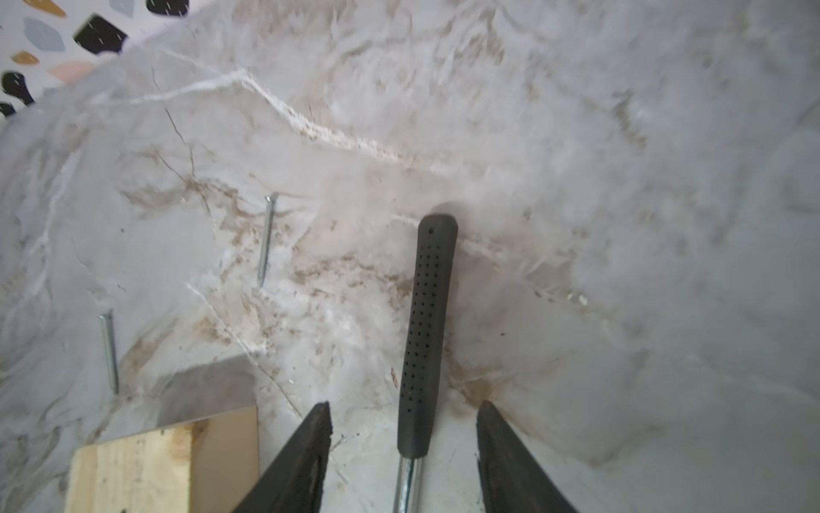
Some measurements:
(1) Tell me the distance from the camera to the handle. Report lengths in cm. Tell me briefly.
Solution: Roughly 13.9 centimetres from the viewpoint.
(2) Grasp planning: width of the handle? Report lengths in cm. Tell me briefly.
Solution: Around 1.7 centimetres across.
